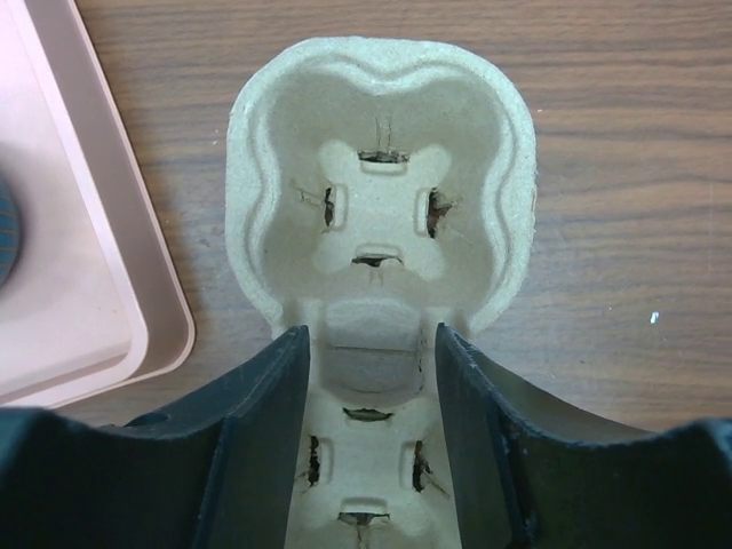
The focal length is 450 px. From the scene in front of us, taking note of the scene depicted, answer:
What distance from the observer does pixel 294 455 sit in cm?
12.7

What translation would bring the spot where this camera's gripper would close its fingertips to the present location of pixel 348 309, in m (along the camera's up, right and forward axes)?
(0.009, -0.008, 0.003)

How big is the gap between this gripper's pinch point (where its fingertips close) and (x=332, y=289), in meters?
0.03

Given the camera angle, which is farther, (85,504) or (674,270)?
(674,270)

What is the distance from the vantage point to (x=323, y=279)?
17.5 centimetres

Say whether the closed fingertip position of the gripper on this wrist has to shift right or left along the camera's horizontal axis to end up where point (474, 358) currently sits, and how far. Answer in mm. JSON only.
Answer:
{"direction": "right", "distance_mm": 26}

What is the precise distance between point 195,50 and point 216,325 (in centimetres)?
13.8

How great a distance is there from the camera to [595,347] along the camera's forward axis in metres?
0.23

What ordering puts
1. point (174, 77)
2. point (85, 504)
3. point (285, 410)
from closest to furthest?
1. point (85, 504)
2. point (285, 410)
3. point (174, 77)

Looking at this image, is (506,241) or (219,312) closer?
(506,241)

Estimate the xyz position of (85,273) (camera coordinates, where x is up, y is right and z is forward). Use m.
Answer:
(0.004, -0.135, 0.207)

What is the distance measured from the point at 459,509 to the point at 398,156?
0.13m

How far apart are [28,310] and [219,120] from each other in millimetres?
127

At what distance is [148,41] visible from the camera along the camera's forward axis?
8.78 inches

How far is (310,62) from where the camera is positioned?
0.15 m

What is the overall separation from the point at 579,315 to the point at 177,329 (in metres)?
0.20

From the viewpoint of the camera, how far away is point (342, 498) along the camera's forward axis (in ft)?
0.57

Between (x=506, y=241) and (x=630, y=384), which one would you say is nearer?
(x=506, y=241)

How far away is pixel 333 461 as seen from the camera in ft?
0.57

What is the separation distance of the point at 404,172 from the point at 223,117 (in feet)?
0.33

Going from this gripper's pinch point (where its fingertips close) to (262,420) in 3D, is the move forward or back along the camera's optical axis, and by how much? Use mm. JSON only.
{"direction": "back", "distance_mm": 59}

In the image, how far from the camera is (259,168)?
0.15m

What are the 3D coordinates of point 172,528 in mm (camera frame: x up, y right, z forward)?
(-32, -26, 58)

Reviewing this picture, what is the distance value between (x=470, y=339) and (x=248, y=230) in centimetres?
8.3

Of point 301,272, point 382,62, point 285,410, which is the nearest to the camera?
point 285,410

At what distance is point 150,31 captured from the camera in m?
0.22

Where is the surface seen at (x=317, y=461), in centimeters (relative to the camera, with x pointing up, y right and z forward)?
(-6.9, -2.2, 17.2)
